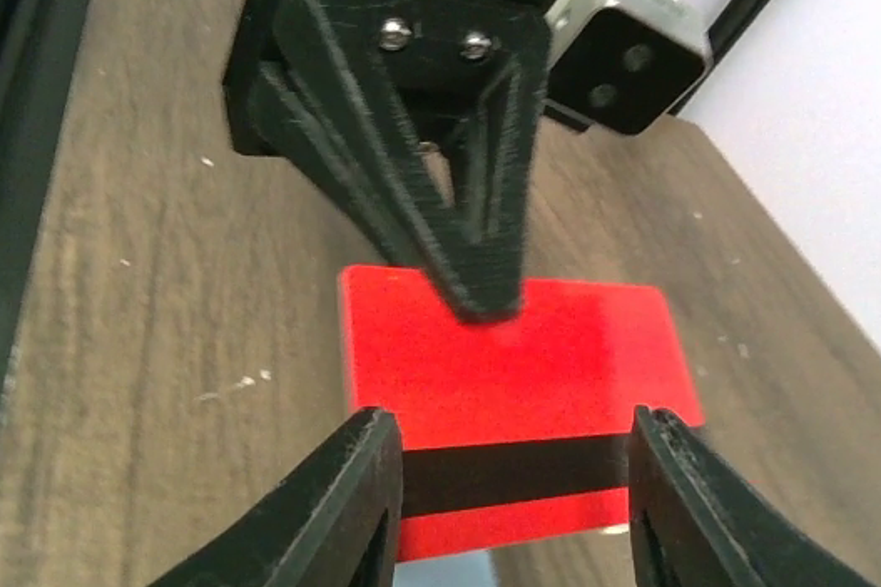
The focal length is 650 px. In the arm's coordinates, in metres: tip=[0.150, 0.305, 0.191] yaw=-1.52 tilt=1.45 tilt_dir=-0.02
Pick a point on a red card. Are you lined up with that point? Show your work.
Red card: pixel (514, 412)
Spot straight below the gripper: (433, 538)
Gap right in the image ≈ 0.011 m
Gap up in the image ≈ 0.025 m
Image right, in the arm's axes = (cos(yaw), sin(yaw)) = (cos(-1.52), sin(-1.52)) = (0.051, -0.999)
Image up, in the arm's axes = (-sin(yaw), cos(yaw)) = (0.999, 0.051)
Move = gap right × image right + gap up × image up = 0.011 × (0.051, -0.999) + 0.025 × (0.999, 0.051) = (0.026, -0.010) m
Target = tip + move = (0.150, 0.305) + (0.026, -0.010) = (0.176, 0.295) m
Distance to move = √(0.026² + (-0.010)²) = 0.028 m
Lined up (within 0.02 m)? 0.028 ≥ 0.02, so no
